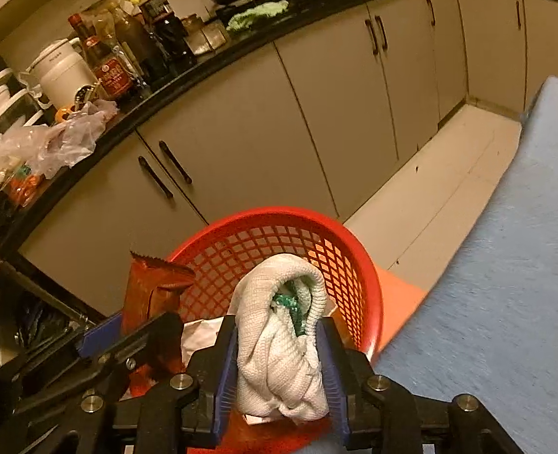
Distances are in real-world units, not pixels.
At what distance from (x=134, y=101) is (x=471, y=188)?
1210 millimetres

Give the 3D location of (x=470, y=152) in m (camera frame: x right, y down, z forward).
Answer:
(0.886, -0.358, 1.157)

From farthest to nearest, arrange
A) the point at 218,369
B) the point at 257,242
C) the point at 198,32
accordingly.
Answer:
the point at 198,32, the point at 257,242, the point at 218,369

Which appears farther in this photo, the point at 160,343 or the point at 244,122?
the point at 244,122

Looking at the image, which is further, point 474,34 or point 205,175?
point 474,34

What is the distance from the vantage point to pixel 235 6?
794mm

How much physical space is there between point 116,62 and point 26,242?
46.6cm

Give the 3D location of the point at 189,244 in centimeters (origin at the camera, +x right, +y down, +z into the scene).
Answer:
(-8.2, 1.5, 26.8)

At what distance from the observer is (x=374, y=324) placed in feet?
0.515

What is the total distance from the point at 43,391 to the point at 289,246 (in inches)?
8.91

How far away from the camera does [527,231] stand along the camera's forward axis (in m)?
0.158

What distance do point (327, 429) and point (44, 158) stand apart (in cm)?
62.7

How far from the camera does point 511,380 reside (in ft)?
0.362

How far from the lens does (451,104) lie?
1266 millimetres

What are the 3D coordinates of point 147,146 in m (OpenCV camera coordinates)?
(-0.280, -0.176, 0.586)

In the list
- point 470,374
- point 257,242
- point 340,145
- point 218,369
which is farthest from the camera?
point 340,145

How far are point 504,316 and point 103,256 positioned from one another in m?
0.739

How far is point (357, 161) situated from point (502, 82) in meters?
1.008

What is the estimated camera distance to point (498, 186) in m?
0.194

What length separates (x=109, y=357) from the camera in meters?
0.112

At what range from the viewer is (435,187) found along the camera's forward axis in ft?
3.645

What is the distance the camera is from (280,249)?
0.919 feet

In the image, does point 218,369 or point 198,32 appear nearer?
point 218,369
